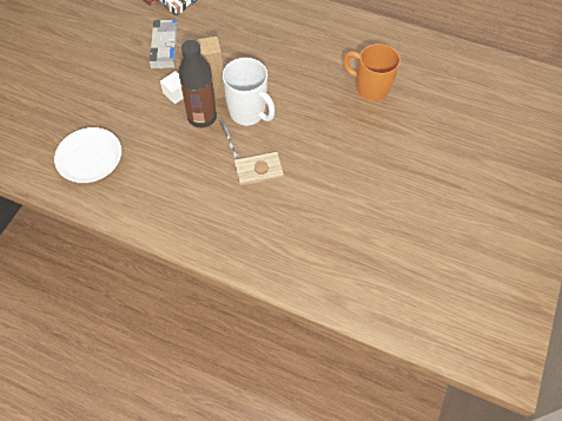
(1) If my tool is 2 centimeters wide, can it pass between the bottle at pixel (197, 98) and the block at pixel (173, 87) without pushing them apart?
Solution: yes
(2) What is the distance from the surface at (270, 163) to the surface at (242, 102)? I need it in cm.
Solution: 11 centimeters
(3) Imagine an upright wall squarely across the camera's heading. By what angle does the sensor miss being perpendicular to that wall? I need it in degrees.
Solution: 29 degrees
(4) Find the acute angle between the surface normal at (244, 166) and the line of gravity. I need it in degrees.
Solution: 1 degree
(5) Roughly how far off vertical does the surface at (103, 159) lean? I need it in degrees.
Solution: 90 degrees
